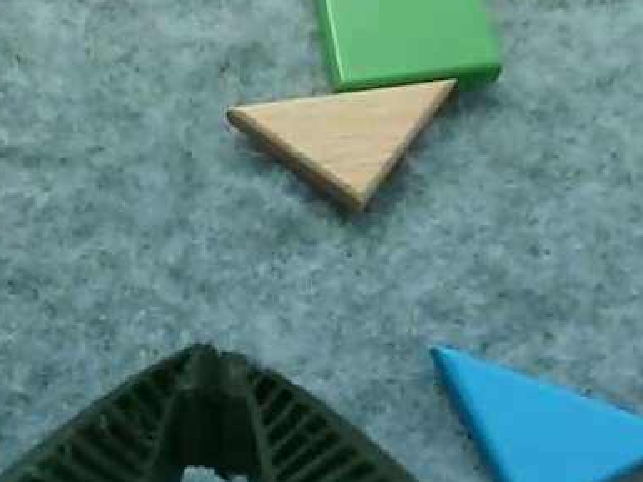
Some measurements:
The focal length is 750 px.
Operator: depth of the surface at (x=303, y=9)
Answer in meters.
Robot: That's 0.173 m.
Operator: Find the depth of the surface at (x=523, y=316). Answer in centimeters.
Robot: I'd estimate 15.6 cm.
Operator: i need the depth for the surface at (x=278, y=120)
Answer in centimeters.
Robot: It's 15.5 cm away.
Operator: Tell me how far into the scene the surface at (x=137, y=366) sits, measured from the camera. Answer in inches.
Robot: 5.9 in, roughly.
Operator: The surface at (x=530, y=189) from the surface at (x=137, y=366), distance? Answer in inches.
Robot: Around 3.5 in, point to point.
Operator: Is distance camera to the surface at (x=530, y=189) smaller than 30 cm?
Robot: yes
